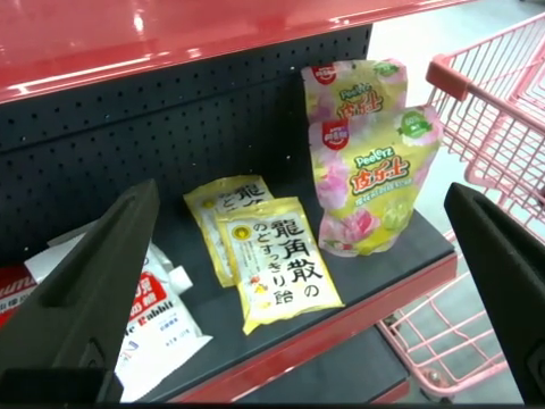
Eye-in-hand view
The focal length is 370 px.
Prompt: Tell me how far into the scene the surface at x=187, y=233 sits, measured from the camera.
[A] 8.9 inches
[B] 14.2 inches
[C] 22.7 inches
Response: C

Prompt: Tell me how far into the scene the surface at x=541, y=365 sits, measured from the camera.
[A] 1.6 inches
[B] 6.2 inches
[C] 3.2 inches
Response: C

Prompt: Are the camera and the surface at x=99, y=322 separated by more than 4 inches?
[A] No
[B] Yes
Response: A

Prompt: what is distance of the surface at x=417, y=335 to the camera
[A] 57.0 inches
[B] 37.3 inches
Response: B

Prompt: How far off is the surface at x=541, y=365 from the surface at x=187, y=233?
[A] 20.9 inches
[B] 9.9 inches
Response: A

